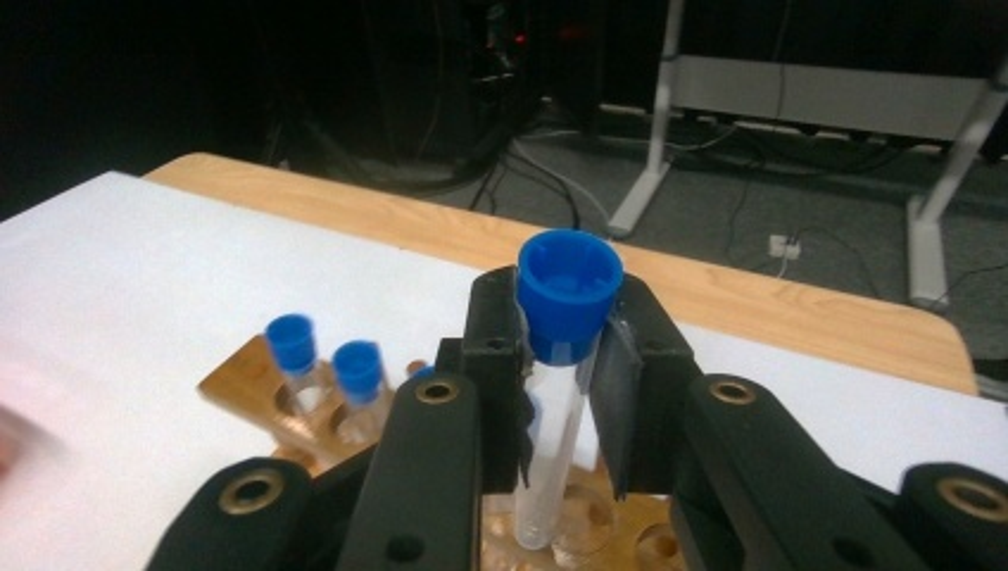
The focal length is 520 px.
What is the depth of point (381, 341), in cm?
35.1
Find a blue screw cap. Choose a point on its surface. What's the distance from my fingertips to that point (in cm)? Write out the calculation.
Where the fingertips would meet: pixel (544, 315), depth: about 11.2 cm
Blue screw cap: pixel (357, 355), depth: about 17.8 cm
Ahead = object depth - fingertip depth = 17.8 - 11.2 = 6.6 cm
Right of the fingertips: about -5.9 cm
Down from the fingertips: about 1.8 cm
Total distance = sqrt(ahead^2 + right^2 + down^2) = sqrt(6.6^2 + (-5.9)^2 + 1.8^2) = 9.0 cm
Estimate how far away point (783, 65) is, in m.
1.367
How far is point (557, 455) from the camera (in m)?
0.102
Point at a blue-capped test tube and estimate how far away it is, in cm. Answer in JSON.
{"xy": [569, 262], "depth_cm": 8.0}
